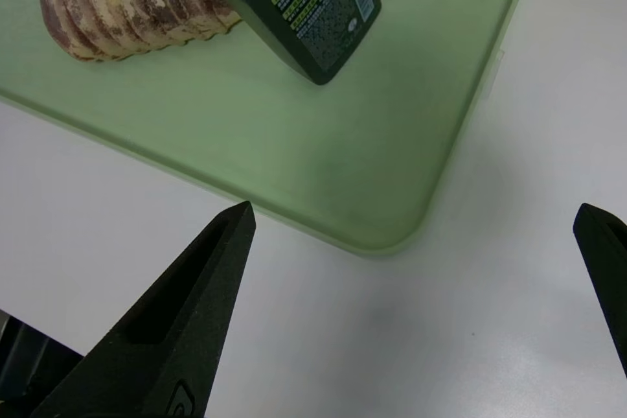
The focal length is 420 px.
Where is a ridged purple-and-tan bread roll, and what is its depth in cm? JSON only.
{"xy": [126, 25], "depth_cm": 25.2}
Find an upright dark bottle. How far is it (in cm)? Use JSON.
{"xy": [314, 32], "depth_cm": 21.2}
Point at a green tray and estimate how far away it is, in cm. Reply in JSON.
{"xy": [321, 169], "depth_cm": 25.9}
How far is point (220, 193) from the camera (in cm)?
27.0
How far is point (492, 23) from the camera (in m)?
0.24
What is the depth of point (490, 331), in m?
0.24
